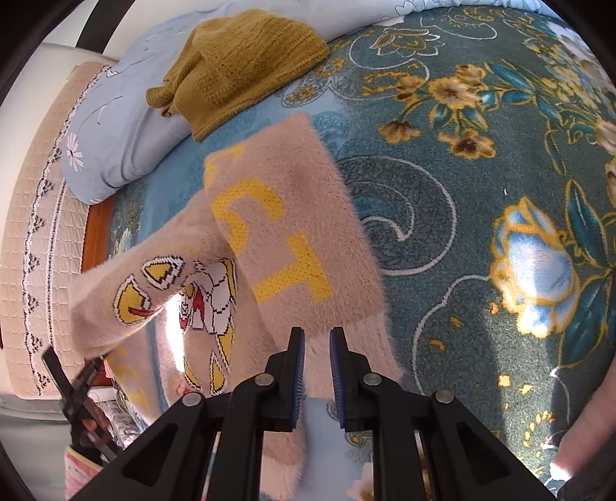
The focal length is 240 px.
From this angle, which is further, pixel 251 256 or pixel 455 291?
pixel 251 256

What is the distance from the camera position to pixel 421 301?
0.474ft

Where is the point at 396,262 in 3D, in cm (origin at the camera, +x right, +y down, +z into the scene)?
(5.8, -0.6, 15.6)

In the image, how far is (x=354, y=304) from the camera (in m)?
0.158

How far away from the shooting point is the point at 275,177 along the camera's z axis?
0.544ft

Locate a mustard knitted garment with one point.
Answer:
(239, 66)

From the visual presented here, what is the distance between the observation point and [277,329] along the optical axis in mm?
178

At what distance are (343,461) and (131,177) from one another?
2.534 feet

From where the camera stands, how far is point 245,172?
6.76 inches

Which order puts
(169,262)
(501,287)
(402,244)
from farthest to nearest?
(169,262)
(402,244)
(501,287)

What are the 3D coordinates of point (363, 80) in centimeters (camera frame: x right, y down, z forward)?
(5.1, -19.0, 17.7)

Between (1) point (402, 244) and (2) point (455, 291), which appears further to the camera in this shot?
(1) point (402, 244)

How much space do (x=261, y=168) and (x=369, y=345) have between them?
6.02 inches

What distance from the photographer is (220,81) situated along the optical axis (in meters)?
0.241

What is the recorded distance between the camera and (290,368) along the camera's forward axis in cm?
8.5

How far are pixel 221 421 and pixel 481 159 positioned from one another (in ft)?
0.679

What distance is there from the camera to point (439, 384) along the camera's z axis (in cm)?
13.0

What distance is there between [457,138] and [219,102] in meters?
0.333
